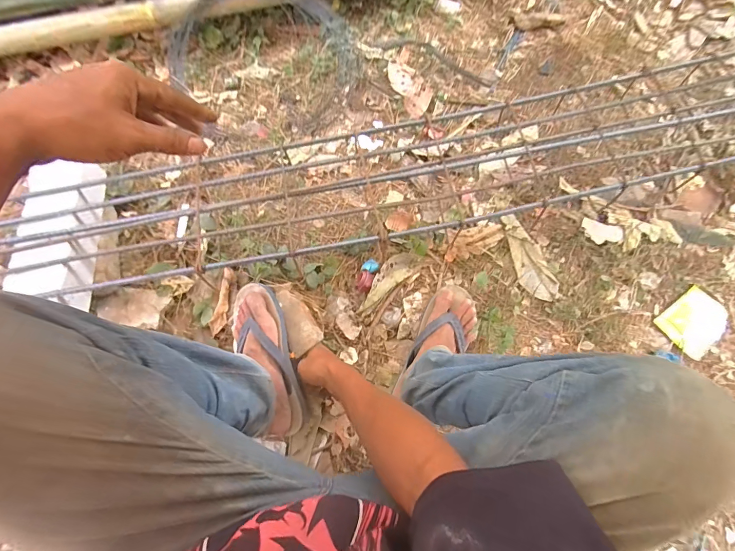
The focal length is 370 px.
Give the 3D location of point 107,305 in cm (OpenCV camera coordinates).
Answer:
(-50.6, 5.8, 71.8)

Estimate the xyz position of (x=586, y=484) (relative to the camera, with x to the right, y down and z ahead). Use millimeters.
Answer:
(174, 165, 293)

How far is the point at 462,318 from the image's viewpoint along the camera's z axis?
70.6cm

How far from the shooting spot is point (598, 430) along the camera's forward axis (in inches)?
11.83

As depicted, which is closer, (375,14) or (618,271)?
(618,271)

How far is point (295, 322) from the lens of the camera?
70.2cm

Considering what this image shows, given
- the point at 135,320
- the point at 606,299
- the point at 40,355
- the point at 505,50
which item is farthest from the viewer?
the point at 505,50

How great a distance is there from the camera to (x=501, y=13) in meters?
0.976

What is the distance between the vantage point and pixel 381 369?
74.0 cm

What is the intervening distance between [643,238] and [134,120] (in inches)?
37.44

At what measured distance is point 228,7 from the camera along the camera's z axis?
0.890 meters

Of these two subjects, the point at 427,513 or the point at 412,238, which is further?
the point at 412,238

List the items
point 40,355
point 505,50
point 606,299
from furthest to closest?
point 505,50 → point 606,299 → point 40,355

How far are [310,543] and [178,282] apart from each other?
60.0 centimetres

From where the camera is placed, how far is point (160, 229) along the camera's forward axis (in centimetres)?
77.2

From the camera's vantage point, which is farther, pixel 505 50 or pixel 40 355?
pixel 505 50

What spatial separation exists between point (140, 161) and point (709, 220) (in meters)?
1.286

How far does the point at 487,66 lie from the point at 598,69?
0.273m

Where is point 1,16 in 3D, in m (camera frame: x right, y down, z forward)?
(-0.830, -0.588, 0.839)

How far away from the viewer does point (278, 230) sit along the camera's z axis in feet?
2.602

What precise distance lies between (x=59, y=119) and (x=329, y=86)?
758 millimetres

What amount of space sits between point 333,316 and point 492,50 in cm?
79.1

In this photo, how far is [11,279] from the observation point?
0.607 metres
